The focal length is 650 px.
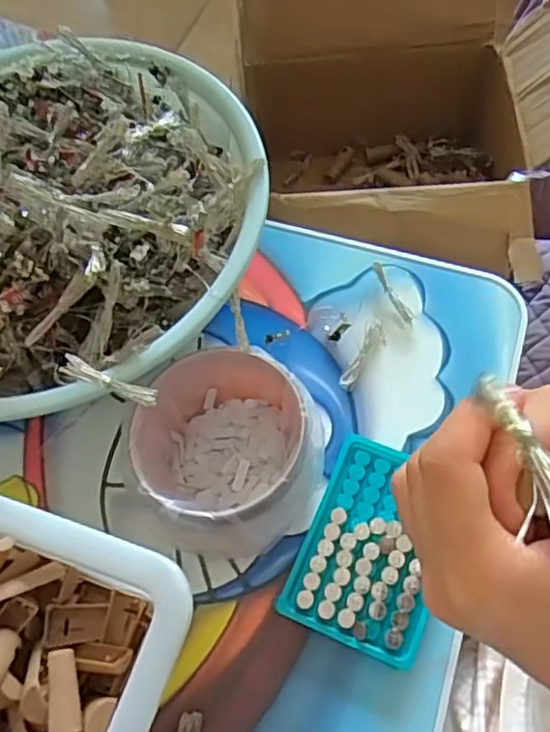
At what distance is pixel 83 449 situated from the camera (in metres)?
0.530

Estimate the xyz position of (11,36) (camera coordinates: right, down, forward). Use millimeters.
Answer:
(-534, -690, 1369)

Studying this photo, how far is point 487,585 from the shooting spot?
0.186m

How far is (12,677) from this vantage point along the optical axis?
357mm

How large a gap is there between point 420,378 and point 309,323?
0.333ft

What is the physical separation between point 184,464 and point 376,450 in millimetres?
144

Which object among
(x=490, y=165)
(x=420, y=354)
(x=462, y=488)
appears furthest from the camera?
(x=490, y=165)

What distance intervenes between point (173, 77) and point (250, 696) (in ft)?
1.511

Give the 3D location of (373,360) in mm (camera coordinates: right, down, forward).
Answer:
(84, -6, 523)

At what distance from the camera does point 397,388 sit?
0.514 m

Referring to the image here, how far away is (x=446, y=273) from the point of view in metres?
0.543

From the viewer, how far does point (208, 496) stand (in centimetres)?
48.3

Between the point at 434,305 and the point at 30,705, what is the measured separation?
1.253ft

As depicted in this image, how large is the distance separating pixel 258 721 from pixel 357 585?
0.339 feet

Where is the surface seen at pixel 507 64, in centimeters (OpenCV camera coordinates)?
(23.8, -30.7, 61.6)

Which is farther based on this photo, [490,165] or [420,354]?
[490,165]

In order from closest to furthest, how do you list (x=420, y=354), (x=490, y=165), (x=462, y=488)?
(x=462, y=488) → (x=420, y=354) → (x=490, y=165)

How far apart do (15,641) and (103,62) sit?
42.6 cm

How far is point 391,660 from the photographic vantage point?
42.7cm

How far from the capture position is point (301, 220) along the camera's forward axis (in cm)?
58.2

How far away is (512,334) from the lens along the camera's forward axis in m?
0.517
